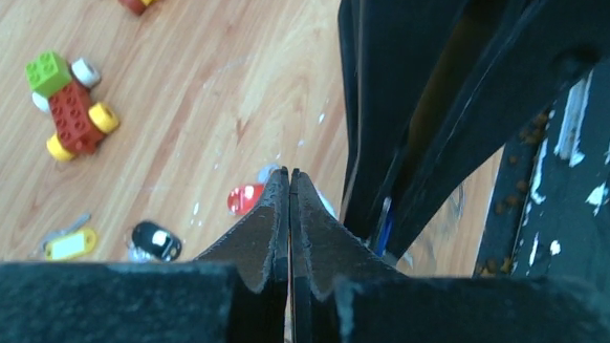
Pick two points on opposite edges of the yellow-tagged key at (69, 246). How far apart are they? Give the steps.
Physical size: about 4.9 cm
Edges: (45, 256), (97, 236)
Size in the image = sqrt((97 - 45)^2 + (256 - 236)^2) = 56 px
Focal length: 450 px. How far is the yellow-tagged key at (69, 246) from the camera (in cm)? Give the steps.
Distance from the camera = focal length * physical size / size in the image = 450 * 4.9 / 56 = 39.4 cm
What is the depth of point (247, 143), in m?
0.378
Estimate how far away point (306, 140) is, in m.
0.363
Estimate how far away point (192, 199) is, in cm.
37.1
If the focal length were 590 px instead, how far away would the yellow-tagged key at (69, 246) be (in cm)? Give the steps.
Distance from the camera = focal length * physical size / size in the image = 590 * 4.9 / 56 = 51.6 cm
